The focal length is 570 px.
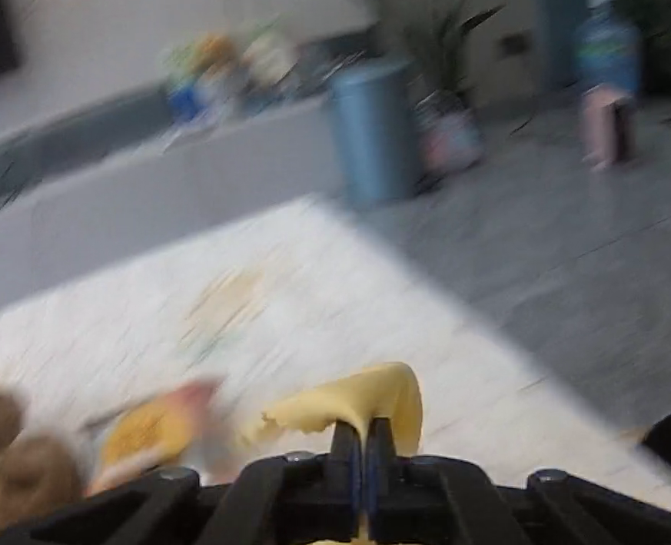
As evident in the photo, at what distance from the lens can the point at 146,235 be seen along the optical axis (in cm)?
158.9

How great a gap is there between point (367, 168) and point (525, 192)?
17.20 inches

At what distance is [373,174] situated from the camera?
1.56 meters

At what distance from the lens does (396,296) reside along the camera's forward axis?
0.37 metres

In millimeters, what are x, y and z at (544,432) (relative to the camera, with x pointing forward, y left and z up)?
(236, -93, -71)

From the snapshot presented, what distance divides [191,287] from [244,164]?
1214mm

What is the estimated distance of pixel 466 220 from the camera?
138.6 cm

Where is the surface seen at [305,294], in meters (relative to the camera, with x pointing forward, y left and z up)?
(0.400, 0.021, -0.015)

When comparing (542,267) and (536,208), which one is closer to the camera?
(542,267)

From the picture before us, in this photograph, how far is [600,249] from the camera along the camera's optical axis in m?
1.13

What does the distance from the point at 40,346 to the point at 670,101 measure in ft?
8.02

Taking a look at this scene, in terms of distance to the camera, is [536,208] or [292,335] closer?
[292,335]

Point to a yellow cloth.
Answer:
(367,403)

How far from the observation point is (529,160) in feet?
5.48

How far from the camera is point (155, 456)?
0.23 meters

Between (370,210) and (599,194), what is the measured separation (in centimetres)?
62.1

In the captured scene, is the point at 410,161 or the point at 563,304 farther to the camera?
the point at 410,161

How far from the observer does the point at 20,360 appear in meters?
0.41
